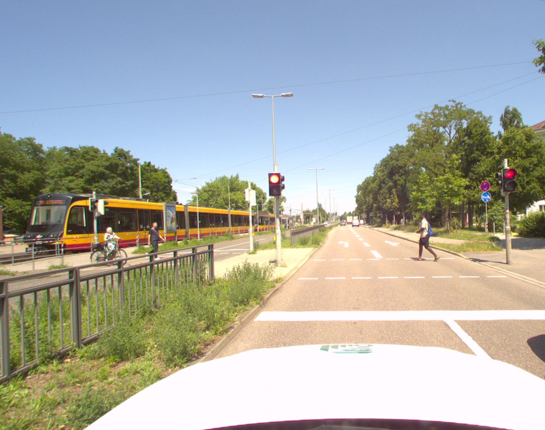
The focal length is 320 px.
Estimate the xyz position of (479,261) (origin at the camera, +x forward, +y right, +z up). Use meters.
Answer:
(9.95, 7.16, -1.59)

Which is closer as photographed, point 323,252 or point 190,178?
point 323,252

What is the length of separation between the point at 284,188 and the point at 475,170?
109 ft

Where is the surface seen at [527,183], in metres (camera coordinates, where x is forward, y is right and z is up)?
(25.71, 23.42, 2.97)

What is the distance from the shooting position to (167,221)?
78.8ft

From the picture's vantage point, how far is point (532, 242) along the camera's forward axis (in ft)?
45.3

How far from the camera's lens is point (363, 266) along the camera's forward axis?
32.8 ft

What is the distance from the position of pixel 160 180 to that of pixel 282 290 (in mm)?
71501

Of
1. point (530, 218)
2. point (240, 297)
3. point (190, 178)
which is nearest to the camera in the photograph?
point (240, 297)

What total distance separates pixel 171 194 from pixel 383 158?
46.5 meters

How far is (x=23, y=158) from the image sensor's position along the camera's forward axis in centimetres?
7884

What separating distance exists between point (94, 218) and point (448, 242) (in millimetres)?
18173

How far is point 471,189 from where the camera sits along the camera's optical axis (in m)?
32.0

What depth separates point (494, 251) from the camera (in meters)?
11.8

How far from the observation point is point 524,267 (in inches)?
320

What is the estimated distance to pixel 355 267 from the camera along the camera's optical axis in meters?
10.0

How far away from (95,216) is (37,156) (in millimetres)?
76194

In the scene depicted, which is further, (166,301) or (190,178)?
(190,178)

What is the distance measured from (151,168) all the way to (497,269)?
83.7 meters

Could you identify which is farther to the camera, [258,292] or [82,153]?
[82,153]

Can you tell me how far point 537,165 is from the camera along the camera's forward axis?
84.4 ft

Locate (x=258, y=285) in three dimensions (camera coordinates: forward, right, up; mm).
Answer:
(5999, -189, -1255)

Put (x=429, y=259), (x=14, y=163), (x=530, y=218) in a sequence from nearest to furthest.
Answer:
1. (x=429, y=259)
2. (x=530, y=218)
3. (x=14, y=163)
